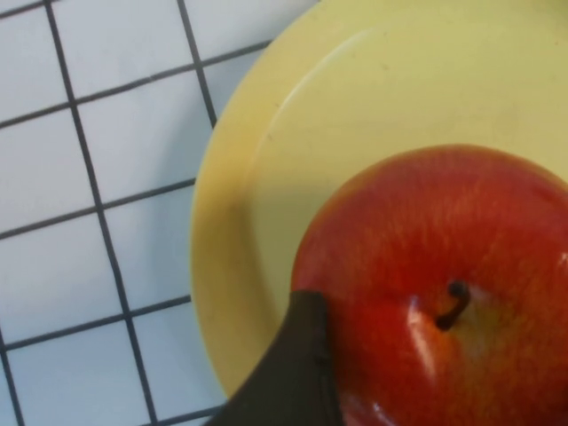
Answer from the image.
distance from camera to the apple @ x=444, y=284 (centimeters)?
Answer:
Roughly 9.6 cm.
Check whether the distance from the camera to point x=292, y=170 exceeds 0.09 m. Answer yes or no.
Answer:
Yes.
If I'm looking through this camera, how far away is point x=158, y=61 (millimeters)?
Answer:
Roughly 196 mm.
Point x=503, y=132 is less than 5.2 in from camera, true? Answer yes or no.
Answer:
No.
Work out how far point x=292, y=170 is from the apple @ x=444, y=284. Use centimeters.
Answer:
Roughly 9.8 cm.
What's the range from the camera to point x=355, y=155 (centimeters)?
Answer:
Roughly 18.4 cm.
